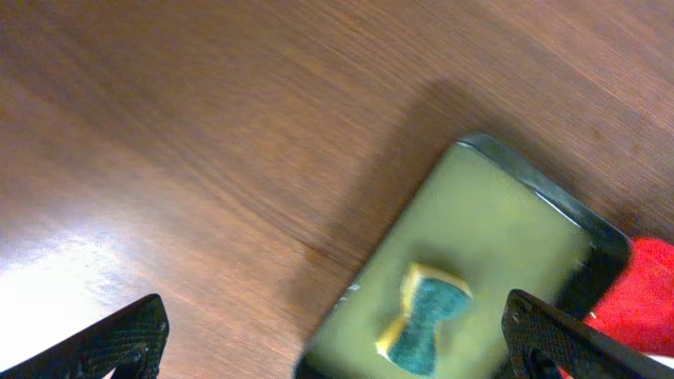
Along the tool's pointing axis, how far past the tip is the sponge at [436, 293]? About 156 mm.
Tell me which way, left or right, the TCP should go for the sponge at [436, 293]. Looks like right.
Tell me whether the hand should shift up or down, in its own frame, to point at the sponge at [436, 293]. Move down.
